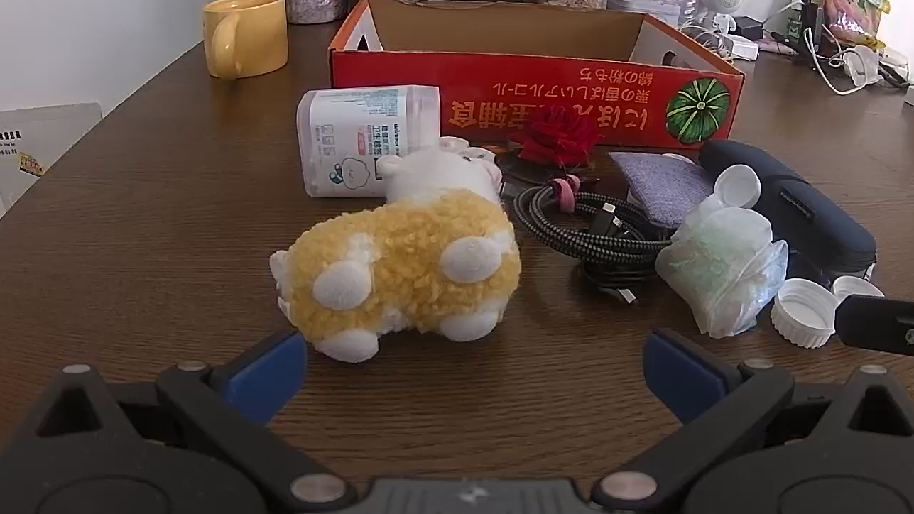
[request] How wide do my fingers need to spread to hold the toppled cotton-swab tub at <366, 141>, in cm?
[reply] 8.1 cm
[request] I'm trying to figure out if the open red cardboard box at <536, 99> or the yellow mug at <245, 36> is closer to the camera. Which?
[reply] the open red cardboard box
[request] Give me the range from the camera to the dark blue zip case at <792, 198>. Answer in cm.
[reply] 27.1 cm
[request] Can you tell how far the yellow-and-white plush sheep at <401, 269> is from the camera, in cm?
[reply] 20.3 cm
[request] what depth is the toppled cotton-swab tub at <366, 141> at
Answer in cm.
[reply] 29.7 cm
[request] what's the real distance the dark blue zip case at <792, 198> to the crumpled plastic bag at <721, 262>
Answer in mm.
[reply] 96 mm
